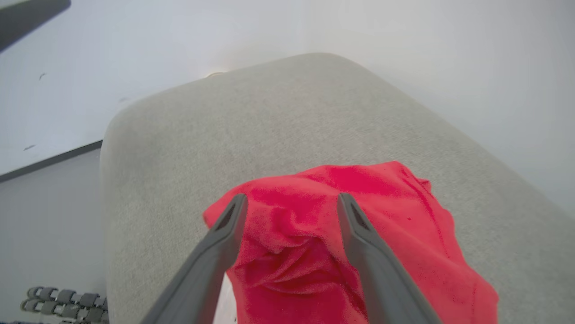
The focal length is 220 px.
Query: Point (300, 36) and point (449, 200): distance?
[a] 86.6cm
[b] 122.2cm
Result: a
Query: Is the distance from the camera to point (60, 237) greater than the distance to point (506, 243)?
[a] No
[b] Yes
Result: b
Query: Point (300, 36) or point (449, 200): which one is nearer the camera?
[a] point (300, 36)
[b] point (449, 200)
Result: b
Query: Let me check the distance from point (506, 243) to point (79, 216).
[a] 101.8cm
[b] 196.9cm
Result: a
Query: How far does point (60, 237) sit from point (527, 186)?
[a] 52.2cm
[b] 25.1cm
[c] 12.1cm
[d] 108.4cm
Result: d
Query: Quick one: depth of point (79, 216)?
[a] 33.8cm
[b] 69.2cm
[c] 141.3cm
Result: b
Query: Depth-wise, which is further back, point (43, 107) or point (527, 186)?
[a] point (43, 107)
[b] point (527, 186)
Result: a
